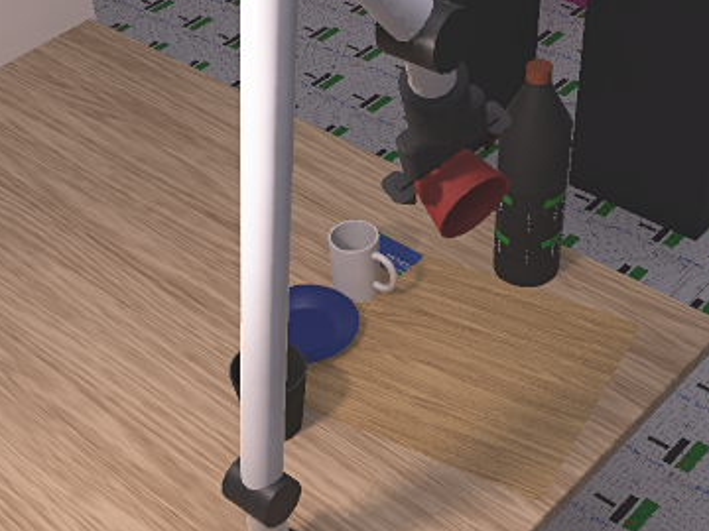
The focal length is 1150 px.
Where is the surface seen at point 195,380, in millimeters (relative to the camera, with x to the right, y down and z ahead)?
(-202, 146, 1450)

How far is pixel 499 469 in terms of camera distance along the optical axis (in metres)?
1.321

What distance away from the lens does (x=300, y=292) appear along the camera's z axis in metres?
1.543

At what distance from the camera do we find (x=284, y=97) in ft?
2.910

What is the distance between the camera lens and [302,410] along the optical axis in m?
1.358

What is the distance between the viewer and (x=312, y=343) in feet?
4.866

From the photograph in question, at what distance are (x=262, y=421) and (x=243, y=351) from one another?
78 mm

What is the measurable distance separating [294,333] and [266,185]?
59.4cm

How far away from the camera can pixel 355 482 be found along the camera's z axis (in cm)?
131.6

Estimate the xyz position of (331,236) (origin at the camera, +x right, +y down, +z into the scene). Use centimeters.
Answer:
(-3.0, -3.7, 151.8)

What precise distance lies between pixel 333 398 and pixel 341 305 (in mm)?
152

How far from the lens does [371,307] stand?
5.029 ft

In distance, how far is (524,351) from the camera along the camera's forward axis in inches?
57.44

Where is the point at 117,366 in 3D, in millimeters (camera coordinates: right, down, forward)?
(-308, 131, 1476)

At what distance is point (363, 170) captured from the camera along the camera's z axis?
1.761 m
